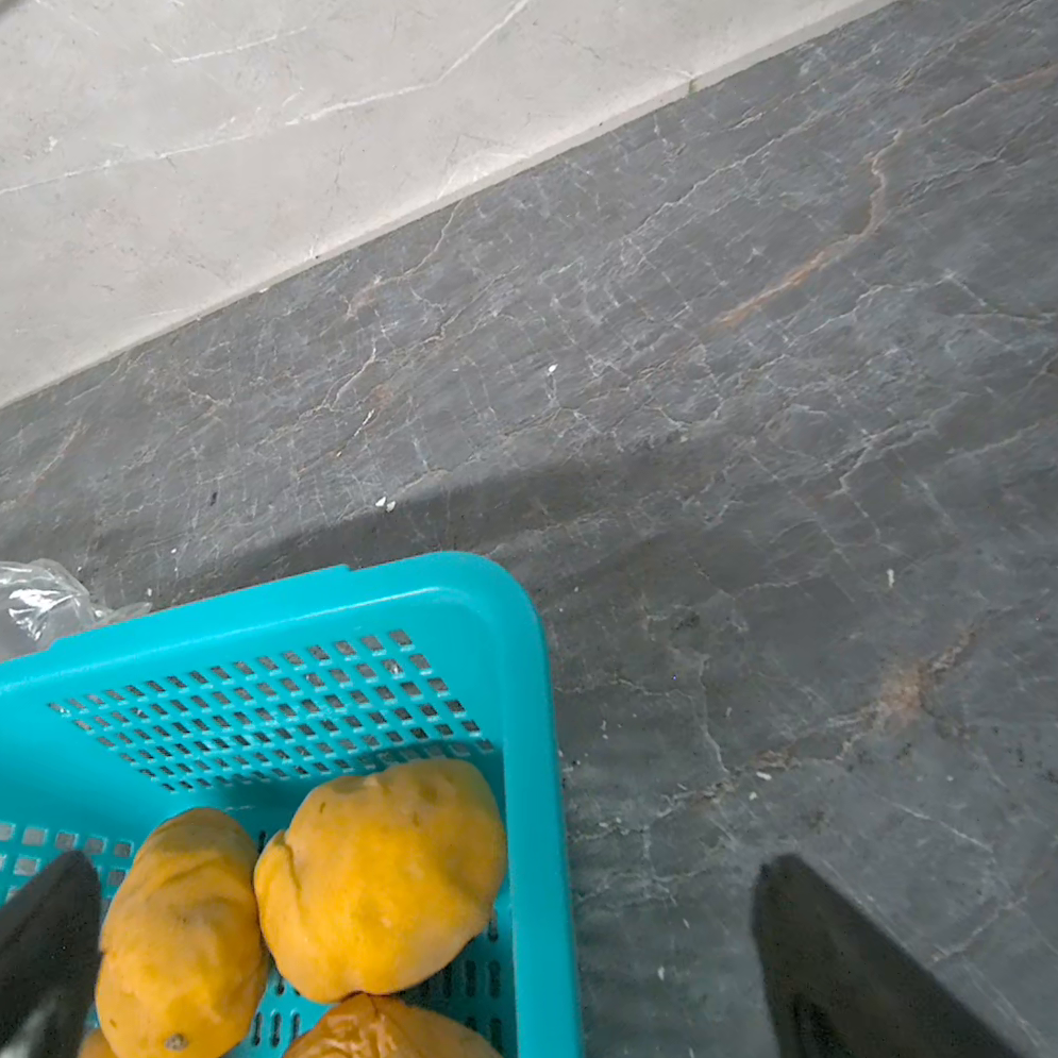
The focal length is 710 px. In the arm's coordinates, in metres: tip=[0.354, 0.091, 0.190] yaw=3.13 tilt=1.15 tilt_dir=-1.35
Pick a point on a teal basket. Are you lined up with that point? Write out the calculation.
Teal basket: at (230, 700)
Going straight down, the gripper lands at: (693, 974)
Gap right in the image: about -0.141 m
Gap up in the image: about 0.079 m
Image right, in the arm's axes = (cos(yaw), sin(yaw)) = (cos(3.13), sin(3.13)) = (-1.000, 0.012)
Image up, in the arm's axes = (-sin(yaw), cos(yaw)) = (-0.012, -1.000)
Move = gap right * image right + gap up * image up = -0.141 * (-1.000, 0.012) + 0.079 * (-0.012, -1.000) = (0.140, -0.081) m
Target = tip + move = (0.354, 0.091) + (0.140, -0.081) = (0.494, 0.010) m
Distance to move = sqrt(0.140^2 + (-0.081)^2) = 0.162 m
Lined up (within 0.02 m)? 0.162 >= 0.02, so no
